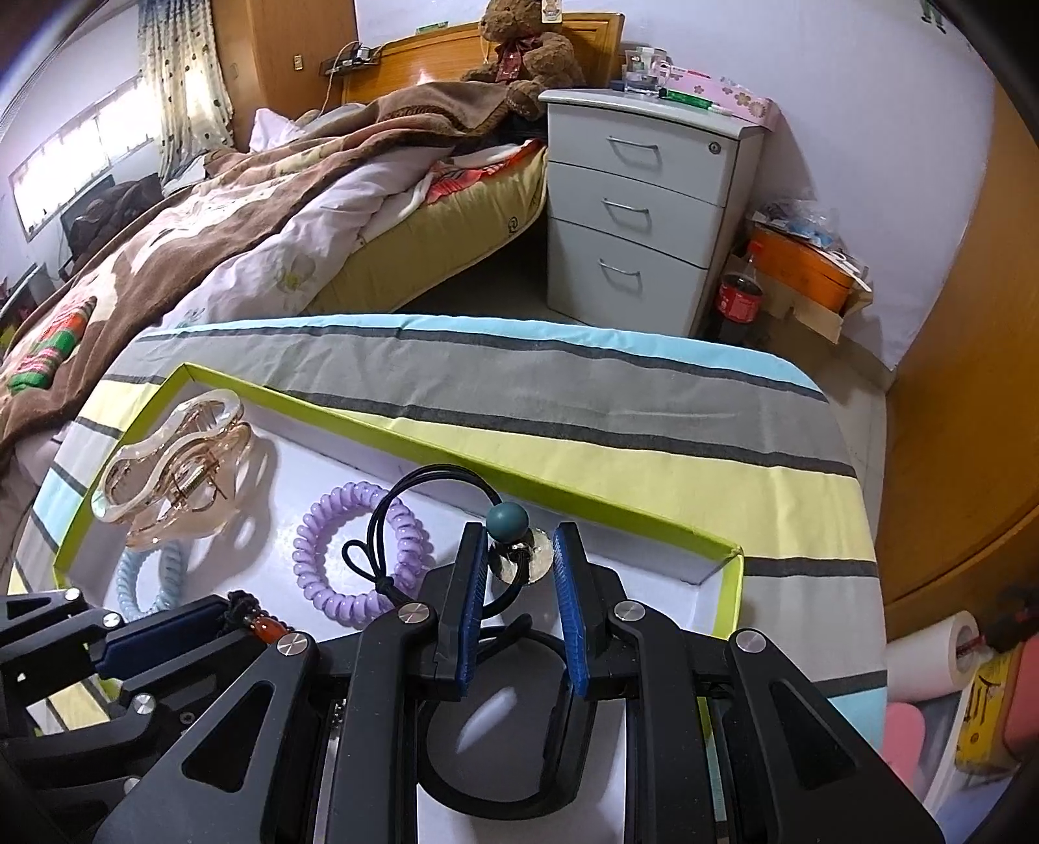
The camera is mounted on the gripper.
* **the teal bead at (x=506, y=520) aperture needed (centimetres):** 1.3
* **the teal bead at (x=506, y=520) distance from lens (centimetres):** 11.7
